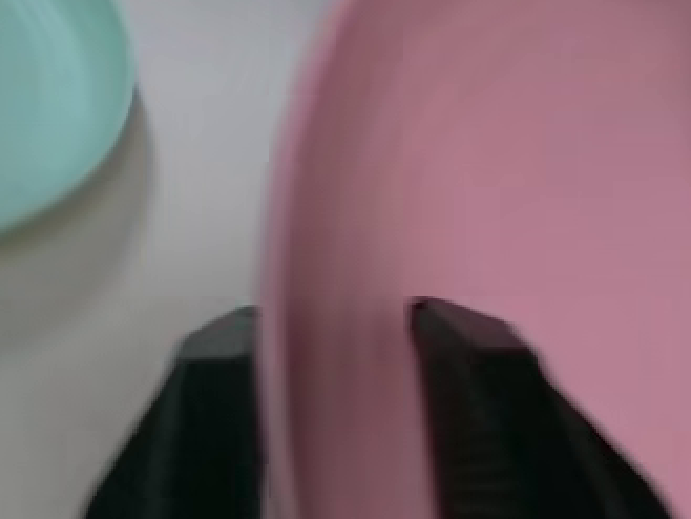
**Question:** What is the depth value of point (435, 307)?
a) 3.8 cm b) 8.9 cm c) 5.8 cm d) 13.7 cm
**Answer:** b

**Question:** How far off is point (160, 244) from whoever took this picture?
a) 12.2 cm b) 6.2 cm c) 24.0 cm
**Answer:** c

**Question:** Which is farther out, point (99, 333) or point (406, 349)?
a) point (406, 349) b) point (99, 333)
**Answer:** b

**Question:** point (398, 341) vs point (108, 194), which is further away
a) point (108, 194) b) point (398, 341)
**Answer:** a

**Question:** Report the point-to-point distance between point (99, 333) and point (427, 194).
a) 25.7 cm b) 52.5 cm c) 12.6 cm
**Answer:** c

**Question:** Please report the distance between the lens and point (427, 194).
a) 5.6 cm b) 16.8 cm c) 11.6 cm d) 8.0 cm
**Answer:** c

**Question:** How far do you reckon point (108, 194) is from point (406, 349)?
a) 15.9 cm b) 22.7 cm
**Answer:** a

